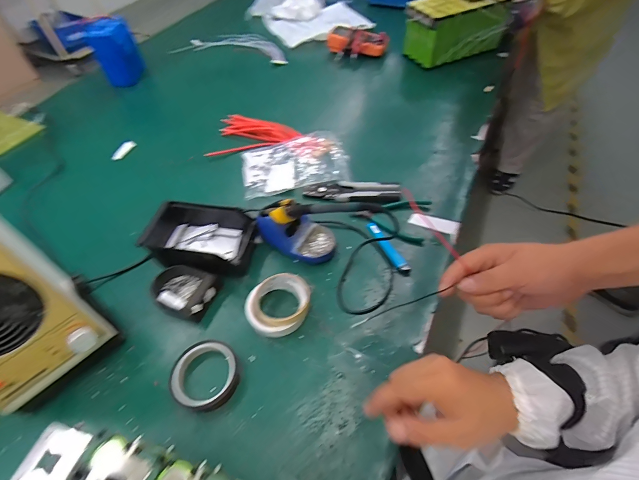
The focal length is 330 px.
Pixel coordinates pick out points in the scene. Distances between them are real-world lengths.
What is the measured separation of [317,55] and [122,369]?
946mm

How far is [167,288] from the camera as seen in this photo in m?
0.558

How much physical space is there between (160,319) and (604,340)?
1.386 metres

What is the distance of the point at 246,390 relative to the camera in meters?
0.464

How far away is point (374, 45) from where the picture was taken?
989 mm

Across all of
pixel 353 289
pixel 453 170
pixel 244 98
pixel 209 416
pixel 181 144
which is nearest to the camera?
pixel 209 416

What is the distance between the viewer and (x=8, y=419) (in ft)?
1.481

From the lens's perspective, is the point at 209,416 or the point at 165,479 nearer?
the point at 165,479

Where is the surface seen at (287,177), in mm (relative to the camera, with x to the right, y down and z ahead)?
(-70, -135, 718)

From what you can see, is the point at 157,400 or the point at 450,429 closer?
the point at 450,429

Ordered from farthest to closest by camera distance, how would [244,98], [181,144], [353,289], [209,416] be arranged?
[244,98] > [181,144] > [353,289] > [209,416]

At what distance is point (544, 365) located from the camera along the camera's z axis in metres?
0.369

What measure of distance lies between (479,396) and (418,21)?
3.121 feet

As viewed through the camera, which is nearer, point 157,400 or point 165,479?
point 165,479

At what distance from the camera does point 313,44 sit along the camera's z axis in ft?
3.493

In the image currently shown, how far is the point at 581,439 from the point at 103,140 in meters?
1.059

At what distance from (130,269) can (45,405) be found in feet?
0.726

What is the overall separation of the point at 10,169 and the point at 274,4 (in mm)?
955

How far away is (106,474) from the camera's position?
29.2 centimetres

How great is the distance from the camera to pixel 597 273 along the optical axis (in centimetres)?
32.6

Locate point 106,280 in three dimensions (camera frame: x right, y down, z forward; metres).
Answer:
(-0.366, 0.070, 0.573)

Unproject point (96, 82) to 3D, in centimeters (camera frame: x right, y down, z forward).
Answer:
(-66.3, -46.8, 99.2)

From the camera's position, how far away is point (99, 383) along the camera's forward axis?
47.6 centimetres
